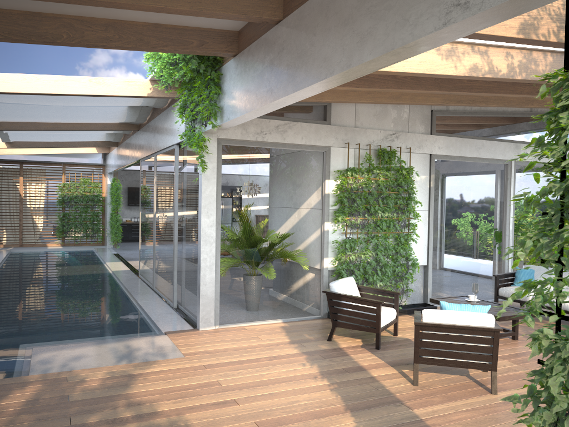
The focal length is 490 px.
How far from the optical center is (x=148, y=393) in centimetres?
454

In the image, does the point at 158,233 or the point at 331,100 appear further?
the point at 158,233

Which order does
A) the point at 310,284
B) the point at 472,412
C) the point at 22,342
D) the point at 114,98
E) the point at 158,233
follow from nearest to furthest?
the point at 472,412 → the point at 22,342 → the point at 310,284 → the point at 114,98 → the point at 158,233

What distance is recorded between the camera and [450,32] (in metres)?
2.63

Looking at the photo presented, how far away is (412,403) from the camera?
442cm

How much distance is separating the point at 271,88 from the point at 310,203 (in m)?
3.13

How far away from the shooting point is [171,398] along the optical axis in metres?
4.44

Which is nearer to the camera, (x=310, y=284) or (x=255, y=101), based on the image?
(x=255, y=101)

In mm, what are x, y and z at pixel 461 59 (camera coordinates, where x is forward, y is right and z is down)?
(5697, 2046, -1776)

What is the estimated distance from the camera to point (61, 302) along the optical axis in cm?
880

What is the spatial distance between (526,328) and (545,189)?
5.96 meters

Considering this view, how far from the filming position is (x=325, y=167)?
7.56m

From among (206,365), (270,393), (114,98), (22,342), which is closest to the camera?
(270,393)

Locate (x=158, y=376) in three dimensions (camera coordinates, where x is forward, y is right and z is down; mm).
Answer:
(4976, -1277, 1647)

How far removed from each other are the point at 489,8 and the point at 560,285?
1.29m

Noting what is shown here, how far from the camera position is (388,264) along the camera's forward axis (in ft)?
25.9

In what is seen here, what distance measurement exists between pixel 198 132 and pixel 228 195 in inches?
38.3

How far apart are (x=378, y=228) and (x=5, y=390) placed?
5363mm

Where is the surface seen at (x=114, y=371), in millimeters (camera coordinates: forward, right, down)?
(5093, -1754, 1634)

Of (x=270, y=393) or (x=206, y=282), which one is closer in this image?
(x=270, y=393)

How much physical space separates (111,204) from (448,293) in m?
12.3

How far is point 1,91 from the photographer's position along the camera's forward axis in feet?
22.3

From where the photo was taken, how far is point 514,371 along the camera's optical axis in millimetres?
5347
